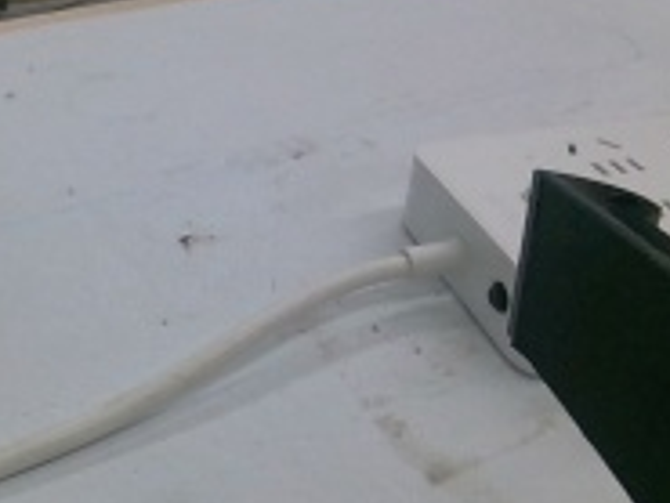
**Question:** Give the depth of pixel x=421, y=475 relative to the camera.
**Answer:** ~202mm

**Question:** What is the Euclidean distance between pixel x=349, y=475 and pixel x=432, y=439?
**Answer:** ~25mm

**Question:** For pixel x=1, y=258 and pixel x=432, y=439, whose distance to the camera is larger?
**Answer:** pixel x=1, y=258

**Question:** How far from the camera would you say pixel x=5, y=436 is?
**Answer:** ~196mm

**Question:** pixel x=425, y=56 vs pixel x=577, y=436, which is further away
**Answer:** pixel x=425, y=56

